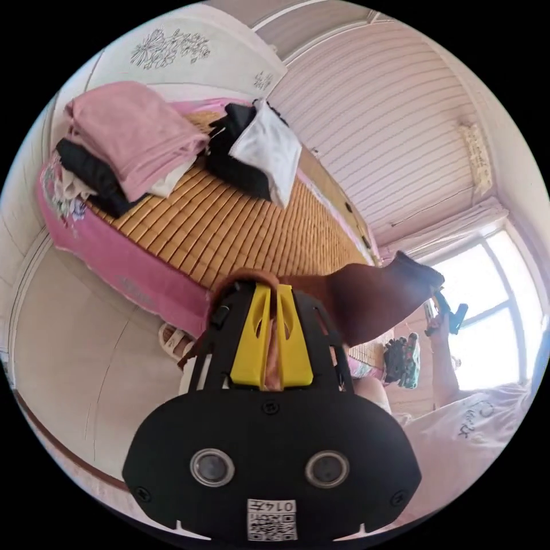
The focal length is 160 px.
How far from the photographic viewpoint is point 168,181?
254 mm

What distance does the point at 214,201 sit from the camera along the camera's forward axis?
1.163 feet

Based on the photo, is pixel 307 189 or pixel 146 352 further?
pixel 307 189

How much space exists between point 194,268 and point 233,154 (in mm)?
252

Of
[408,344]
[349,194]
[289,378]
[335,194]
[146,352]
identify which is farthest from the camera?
[349,194]

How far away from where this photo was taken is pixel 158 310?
0.338 meters

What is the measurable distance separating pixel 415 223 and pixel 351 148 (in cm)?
144.8

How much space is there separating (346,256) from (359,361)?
554 mm

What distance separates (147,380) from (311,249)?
0.850 m

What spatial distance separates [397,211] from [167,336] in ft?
8.802

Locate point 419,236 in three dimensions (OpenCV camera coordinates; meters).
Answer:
(2.012, -0.623, 1.693)

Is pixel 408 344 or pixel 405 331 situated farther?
pixel 405 331

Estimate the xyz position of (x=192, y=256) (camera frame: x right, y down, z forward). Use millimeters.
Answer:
(-158, -45, 279)

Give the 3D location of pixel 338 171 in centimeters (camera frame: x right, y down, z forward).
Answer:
(70.5, -124.8, 151.4)

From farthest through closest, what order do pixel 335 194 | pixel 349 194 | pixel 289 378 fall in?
pixel 349 194 → pixel 335 194 → pixel 289 378

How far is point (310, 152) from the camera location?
1360 millimetres

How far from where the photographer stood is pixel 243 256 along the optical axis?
360 mm

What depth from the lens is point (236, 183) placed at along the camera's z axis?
39.2cm

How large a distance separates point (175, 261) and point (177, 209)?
0.395ft

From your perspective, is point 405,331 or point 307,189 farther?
point 405,331

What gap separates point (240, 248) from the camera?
14.41 inches

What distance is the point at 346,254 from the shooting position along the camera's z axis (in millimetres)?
876

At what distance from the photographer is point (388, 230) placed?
199.6cm
